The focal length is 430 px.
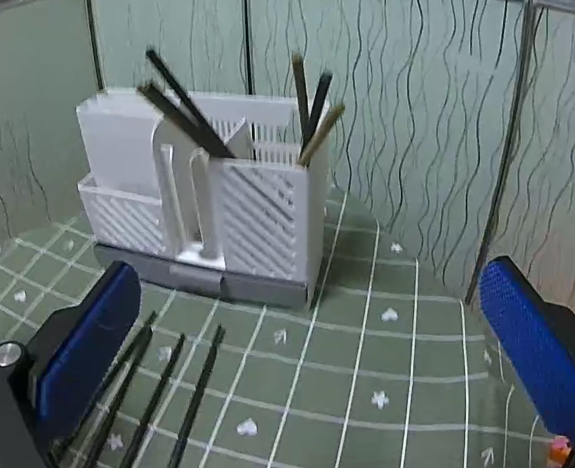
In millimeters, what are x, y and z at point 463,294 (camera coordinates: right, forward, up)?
(328, 752, -125)

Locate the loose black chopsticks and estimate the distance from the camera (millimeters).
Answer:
(143, 426), 312 millimeters

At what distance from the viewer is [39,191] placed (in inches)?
34.31

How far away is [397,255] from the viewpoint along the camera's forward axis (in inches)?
18.62

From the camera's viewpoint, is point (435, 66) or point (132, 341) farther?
point (435, 66)

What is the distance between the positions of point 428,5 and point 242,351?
49.1 centimetres

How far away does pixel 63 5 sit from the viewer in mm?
747

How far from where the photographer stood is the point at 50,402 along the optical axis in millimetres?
67

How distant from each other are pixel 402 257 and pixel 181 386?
10.82 inches

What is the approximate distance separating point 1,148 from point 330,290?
0.756 metres

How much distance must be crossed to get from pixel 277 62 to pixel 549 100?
43.5 centimetres

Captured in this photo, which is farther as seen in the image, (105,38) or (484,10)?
(105,38)

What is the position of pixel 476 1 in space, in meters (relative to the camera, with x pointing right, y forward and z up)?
(0.253, 0.459, 0.299)

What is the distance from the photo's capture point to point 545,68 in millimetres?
452

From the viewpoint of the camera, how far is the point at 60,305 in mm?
411

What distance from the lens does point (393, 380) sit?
347 mm

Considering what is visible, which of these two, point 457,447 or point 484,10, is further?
point 484,10

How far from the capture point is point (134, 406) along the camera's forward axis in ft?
1.075
